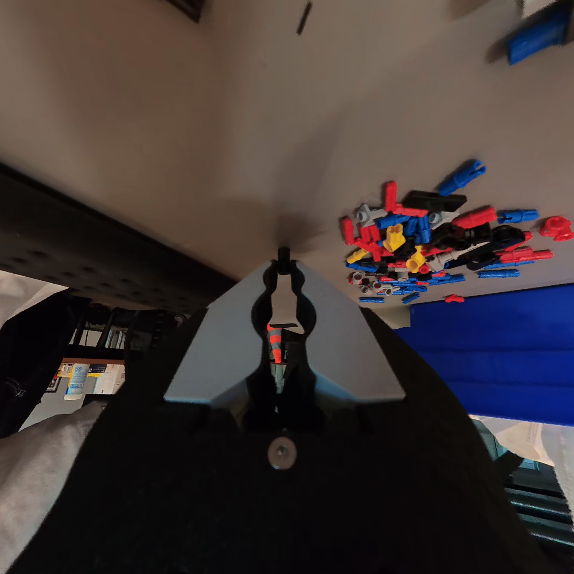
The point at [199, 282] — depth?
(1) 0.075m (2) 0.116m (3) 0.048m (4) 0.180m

4

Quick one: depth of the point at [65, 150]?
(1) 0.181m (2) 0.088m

2

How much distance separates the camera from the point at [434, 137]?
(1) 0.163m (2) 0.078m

2

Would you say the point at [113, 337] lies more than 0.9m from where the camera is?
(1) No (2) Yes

2

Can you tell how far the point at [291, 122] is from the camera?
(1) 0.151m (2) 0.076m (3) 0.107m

2

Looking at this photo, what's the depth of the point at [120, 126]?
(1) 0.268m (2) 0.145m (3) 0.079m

3

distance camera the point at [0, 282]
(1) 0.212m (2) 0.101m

1

